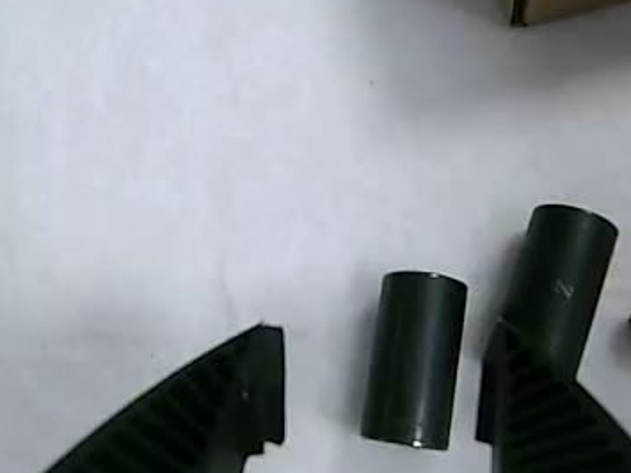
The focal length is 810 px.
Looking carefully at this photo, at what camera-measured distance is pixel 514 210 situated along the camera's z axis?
0.18m

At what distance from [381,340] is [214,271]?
0.139 ft

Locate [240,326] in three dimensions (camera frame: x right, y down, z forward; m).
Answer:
(-0.016, 0.020, 0.176)

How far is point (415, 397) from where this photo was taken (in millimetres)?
155

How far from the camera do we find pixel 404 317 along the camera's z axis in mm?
158

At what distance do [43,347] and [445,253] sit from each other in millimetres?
91

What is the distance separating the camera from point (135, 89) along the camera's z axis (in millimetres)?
192

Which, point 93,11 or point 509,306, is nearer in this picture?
point 509,306

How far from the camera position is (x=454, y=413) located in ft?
0.55

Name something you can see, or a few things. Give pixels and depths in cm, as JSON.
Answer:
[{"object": "short black sleeve", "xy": [415, 360], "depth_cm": 15.6}]

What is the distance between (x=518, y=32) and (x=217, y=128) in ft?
0.24

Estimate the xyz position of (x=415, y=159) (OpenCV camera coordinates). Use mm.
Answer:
(22, -17, 181)

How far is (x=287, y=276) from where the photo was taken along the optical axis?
17.7cm

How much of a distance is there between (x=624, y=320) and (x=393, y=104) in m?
0.07

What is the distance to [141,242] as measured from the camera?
18.3cm

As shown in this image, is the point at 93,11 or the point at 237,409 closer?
the point at 237,409

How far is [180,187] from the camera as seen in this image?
7.27 inches

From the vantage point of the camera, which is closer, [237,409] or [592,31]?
[237,409]
